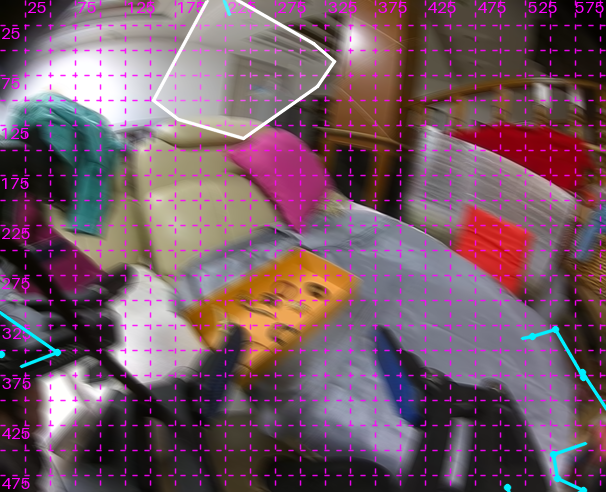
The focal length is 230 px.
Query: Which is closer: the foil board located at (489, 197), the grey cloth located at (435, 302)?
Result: the grey cloth
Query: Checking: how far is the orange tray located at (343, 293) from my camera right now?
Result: approx. 20.1 in
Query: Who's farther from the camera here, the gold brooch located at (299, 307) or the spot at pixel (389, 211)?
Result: the spot at pixel (389, 211)
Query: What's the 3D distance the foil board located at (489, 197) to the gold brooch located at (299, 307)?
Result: approx. 43.9 in
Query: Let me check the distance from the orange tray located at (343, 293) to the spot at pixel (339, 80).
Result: approx. 47.5 in
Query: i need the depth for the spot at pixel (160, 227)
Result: approx. 24.0 in
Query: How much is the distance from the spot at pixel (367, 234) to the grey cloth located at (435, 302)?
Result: approx. 15.2 in
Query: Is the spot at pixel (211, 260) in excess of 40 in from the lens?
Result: nope
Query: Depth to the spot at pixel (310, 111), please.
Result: approx. 170.1 in
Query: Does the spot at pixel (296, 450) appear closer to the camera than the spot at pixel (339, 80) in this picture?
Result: yep
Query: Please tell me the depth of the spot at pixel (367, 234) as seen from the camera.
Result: approx. 35.0 in
